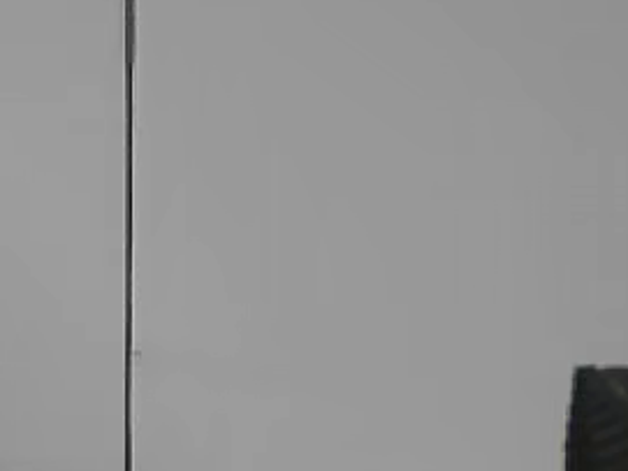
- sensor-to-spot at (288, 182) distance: 0.50m
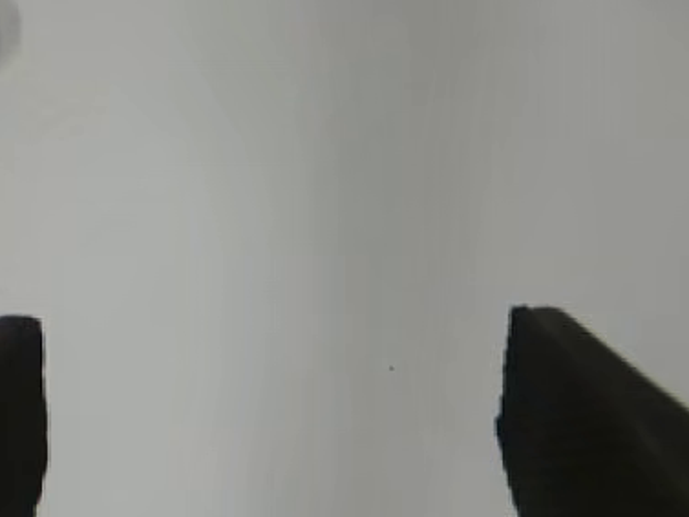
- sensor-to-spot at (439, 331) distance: 0.34m
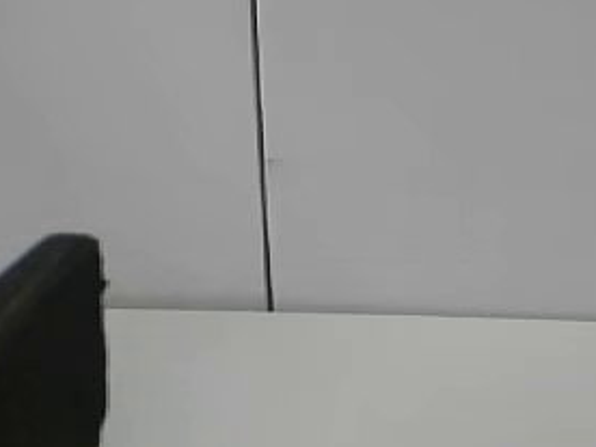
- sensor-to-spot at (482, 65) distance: 0.48m
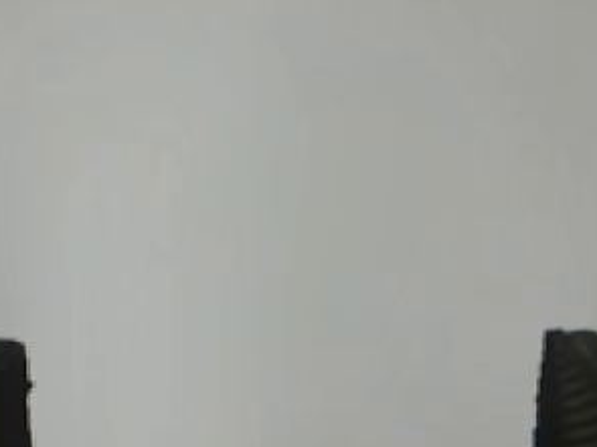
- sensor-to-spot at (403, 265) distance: 0.41m
